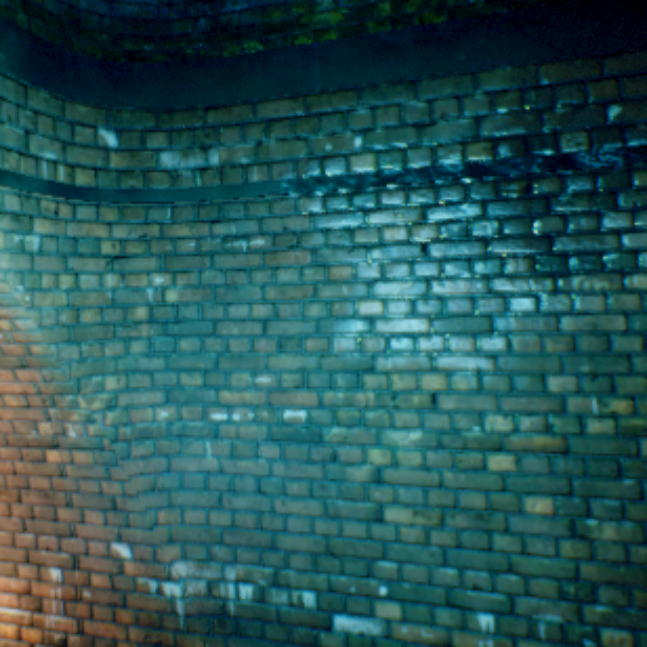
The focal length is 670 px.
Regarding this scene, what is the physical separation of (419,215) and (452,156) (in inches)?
13.2

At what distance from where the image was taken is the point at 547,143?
341 centimetres

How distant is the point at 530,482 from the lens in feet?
11.5

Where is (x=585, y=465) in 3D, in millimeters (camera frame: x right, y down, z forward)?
(1149, 615, 3478)

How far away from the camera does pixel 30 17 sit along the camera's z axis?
3.00 metres

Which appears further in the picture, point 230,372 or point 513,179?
point 230,372

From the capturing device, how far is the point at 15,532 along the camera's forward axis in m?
3.90

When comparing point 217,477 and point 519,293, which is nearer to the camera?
point 519,293

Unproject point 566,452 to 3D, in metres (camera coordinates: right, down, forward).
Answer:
(1.07, 0.56, 3.49)

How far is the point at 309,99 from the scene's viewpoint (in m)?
3.57

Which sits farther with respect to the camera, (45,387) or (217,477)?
(217,477)

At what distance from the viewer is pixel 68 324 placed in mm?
3335

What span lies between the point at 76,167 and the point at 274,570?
7.82ft

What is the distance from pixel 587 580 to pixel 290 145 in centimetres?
249

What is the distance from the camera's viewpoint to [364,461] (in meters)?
3.64

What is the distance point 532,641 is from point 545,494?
0.68 m

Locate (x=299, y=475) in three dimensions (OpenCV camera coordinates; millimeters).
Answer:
(-159, 776, 3695)

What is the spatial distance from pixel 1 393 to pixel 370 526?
2.07 m

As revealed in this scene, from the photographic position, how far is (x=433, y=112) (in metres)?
3.48

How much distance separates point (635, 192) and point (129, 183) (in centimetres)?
250

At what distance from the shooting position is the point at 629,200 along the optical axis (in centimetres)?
337
